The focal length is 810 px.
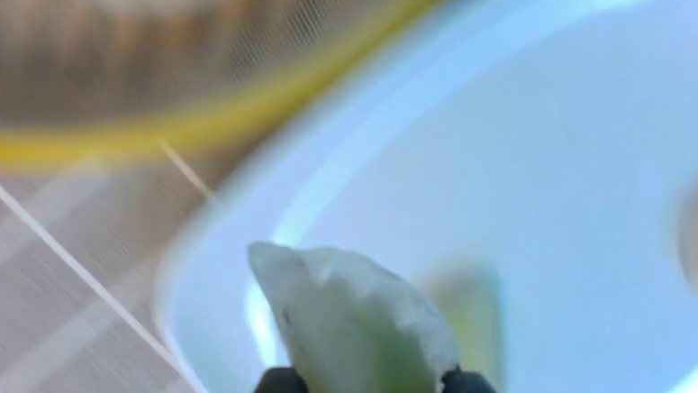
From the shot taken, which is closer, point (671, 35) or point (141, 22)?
point (141, 22)

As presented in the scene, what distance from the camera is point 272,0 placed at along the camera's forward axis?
0.766 feet

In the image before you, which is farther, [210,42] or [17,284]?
[17,284]

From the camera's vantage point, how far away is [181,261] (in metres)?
0.242

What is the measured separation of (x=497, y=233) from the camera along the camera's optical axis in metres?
0.272

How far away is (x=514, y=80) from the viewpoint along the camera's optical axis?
0.270 metres

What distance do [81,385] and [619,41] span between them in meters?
0.210

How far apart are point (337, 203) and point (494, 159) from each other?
0.179 ft

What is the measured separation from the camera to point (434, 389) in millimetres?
112

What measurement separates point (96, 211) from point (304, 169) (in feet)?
0.222

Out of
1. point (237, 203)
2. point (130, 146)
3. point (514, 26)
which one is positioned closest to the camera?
point (130, 146)

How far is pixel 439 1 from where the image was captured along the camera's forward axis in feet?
0.842

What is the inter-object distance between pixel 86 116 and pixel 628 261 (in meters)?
0.183

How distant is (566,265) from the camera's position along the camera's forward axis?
0.908 feet

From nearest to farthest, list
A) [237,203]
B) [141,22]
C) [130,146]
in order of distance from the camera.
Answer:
[130,146] < [141,22] < [237,203]

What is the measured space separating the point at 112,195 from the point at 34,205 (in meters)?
0.024

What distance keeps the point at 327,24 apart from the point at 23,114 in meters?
0.084

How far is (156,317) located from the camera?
0.263 meters

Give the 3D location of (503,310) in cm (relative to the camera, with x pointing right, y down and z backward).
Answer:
(5.2, 3.9, -27.4)

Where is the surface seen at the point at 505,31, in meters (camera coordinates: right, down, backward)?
(0.051, -0.053, -0.266)

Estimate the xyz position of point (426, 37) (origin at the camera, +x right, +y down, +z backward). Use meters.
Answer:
(0.024, -0.049, -0.252)

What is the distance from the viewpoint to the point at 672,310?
0.930ft

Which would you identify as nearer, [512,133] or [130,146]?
[130,146]
